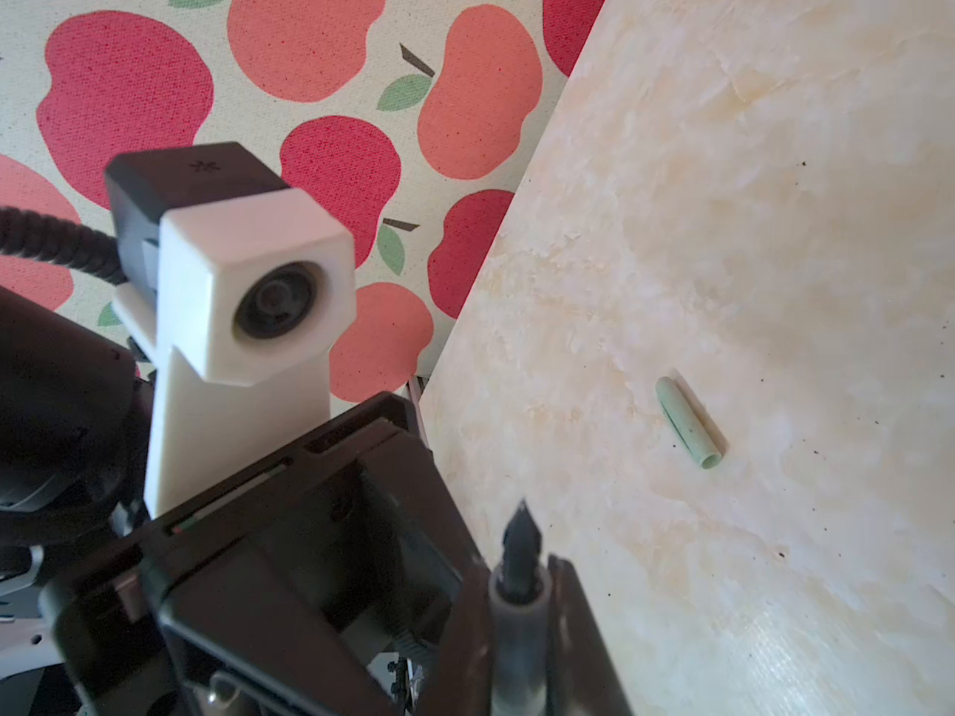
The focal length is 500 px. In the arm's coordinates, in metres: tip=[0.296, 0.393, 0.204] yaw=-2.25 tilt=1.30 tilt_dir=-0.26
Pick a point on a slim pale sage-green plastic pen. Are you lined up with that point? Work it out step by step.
Slim pale sage-green plastic pen: at (518, 638)
Where the gripper would land if lowered straight down: (933, 622)
Gap right in the image ≈ 0.013 m (measured in the arm's xy plane; from this camera angle, the point appears left of the landing spot)
Gap up in the image ≈ -0.008 m
Image right, in the arm's axes = (cos(yaw), sin(yaw)) = (cos(-2.25), sin(-2.25)) = (-0.628, -0.778)
Image up, in the arm's axes = (-sin(yaw), cos(yaw)) = (0.778, -0.628)
Move = gap right × image right + gap up × image up = 0.013 × (-0.628, -0.778) + (-0.008) × (0.778, -0.628) = (-0.014, -0.005) m
Goal = tip + move = (0.296, 0.393) + (-0.014, -0.005) = (0.282, 0.388) m
Length of the move = √((-0.014)² + (-0.005)²) = 0.015 m
Lined up (within 0.02 m)? 0.015 < 0.02, so yes
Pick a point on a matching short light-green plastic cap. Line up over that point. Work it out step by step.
Matching short light-green plastic cap: at (688, 420)
Where the gripper would land if lowered straight down: (933, 622)
Gap right in the image ≈ -0.079 m
Gap up in the image ≈ 0.099 m
Image right, in the arm's axes = (cos(yaw), sin(yaw)) = (cos(-2.25), sin(-2.25)) = (-0.628, -0.778)
Image up, in the arm's axes = (-sin(yaw), cos(yaw)) = (0.778, -0.628)
Move = gap right × image right + gap up × image up = -0.079 × (-0.628, -0.778) + 0.099 × (0.778, -0.628) = (0.127, -0.001) m
Goal = tip + move = (0.296, 0.393) + (0.127, -0.001) = (0.423, 0.392) m
Length of the move = √(0.127² + (-0.001)²) = 0.127 m
Lined up already (within 0.02 m)? 0.127 ≥ 0.02, so no
